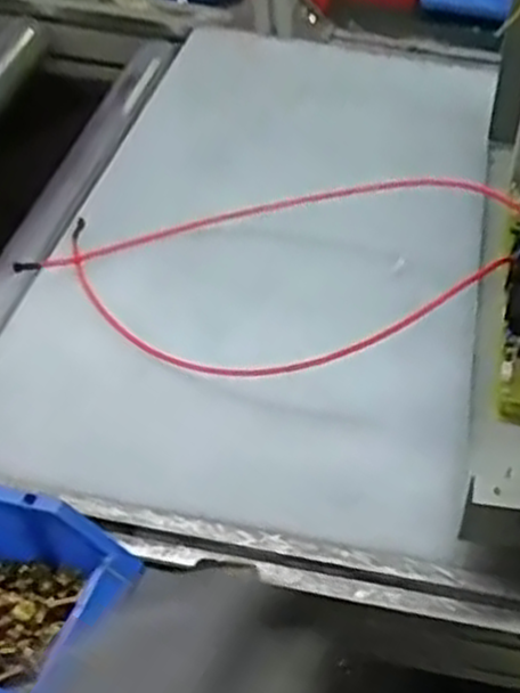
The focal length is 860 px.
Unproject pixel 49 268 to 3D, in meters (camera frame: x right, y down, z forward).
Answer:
(-0.161, -0.055, 0.731)

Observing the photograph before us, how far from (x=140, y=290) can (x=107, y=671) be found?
466 mm

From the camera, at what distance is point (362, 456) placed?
586 millimetres

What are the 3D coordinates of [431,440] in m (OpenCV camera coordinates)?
(0.116, 0.063, 0.572)

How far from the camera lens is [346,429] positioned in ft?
1.964

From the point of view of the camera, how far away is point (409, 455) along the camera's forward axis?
574mm

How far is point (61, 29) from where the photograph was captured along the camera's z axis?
3.443 ft

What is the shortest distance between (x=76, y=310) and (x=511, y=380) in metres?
0.338

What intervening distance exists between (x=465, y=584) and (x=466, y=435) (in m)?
0.105

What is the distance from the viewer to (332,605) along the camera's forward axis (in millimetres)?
516

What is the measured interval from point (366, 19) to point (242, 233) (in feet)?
1.253

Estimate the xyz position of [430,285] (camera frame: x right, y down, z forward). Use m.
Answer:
(0.147, -0.050, 0.745)

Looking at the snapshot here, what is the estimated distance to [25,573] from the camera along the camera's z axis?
508mm

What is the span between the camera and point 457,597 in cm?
51.0

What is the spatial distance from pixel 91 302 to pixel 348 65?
401 mm

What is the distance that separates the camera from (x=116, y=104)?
37.68 inches

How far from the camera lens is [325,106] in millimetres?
905
